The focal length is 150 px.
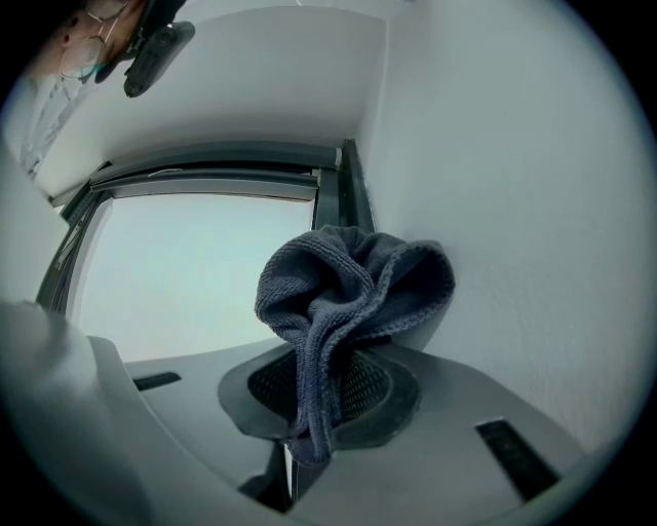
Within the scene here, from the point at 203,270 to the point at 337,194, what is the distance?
29.5 cm

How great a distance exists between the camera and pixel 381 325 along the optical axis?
0.262 ft

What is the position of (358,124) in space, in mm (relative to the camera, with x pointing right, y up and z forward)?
(65, 299, 275)

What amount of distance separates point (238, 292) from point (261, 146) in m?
0.280

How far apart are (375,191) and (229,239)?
0.296 meters

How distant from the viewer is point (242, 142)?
0.242 m

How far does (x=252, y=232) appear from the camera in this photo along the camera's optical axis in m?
0.310

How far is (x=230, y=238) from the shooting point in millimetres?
296

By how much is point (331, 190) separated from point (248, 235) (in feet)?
0.644

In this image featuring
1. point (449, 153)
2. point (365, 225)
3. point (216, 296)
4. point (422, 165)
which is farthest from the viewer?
point (216, 296)

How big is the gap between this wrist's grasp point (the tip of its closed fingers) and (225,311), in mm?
234

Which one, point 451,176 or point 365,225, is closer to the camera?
point 451,176

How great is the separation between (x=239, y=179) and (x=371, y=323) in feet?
1.032

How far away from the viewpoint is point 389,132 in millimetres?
141

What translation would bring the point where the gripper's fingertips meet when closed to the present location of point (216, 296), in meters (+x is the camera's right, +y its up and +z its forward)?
(-0.207, -0.016, 0.145)

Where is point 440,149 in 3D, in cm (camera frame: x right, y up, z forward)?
(7.1, 7.0, 7.3)

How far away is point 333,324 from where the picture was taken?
78 millimetres

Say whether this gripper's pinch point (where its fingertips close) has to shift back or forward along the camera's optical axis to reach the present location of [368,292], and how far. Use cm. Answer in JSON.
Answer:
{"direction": "back", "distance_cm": 2.6}

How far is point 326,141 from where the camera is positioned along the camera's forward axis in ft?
1.035

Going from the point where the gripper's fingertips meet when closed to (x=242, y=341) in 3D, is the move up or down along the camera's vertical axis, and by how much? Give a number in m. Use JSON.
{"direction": "down", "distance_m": 0.090}

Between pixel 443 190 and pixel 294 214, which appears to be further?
pixel 294 214

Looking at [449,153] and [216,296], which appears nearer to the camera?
[449,153]

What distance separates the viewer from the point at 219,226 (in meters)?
0.300

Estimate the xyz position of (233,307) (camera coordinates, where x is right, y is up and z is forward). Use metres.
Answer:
(-0.175, -0.087, 0.251)

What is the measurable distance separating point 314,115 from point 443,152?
33.0 cm

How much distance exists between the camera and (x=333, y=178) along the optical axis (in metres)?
0.255

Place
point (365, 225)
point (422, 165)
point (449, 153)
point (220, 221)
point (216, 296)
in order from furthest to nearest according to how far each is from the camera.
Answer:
point (220, 221) > point (216, 296) > point (365, 225) > point (422, 165) > point (449, 153)
